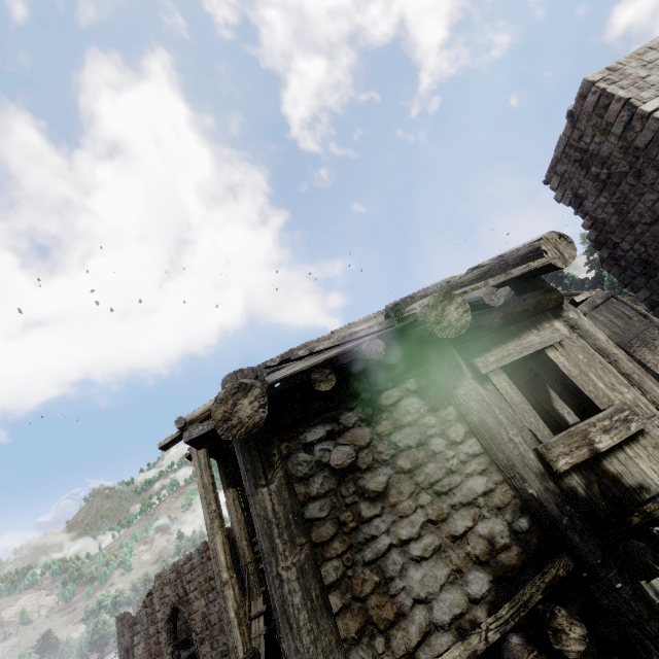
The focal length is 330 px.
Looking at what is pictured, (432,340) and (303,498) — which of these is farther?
(432,340)

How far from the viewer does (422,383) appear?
13.8 feet

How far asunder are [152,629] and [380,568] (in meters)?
23.7

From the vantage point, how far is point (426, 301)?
12.8 ft

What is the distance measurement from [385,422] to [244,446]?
5.44 feet

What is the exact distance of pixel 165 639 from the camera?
18.1 meters

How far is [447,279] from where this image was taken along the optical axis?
7.05m

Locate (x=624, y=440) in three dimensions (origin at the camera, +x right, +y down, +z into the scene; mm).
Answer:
(3459, 1298, 3863)

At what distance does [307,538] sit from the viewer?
3.25 m

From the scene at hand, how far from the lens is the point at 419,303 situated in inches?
164

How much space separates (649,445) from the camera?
12.6ft

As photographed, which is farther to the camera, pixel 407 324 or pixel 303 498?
pixel 407 324

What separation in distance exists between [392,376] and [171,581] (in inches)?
892

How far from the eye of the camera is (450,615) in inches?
115

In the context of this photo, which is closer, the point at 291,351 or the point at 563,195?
the point at 291,351

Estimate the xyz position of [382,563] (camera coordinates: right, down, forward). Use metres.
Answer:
(0.51, 2.24, 3.16)

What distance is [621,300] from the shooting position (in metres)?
19.5

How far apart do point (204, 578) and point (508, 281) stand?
21.9 meters

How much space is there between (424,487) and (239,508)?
8.29m

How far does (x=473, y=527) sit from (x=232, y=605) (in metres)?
6.26

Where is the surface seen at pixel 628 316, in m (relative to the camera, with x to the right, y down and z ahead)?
(17.19, -0.74, 18.94)

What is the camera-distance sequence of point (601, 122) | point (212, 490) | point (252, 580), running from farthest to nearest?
point (601, 122) > point (252, 580) > point (212, 490)

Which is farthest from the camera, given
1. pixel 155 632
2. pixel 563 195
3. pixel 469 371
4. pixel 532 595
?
pixel 155 632
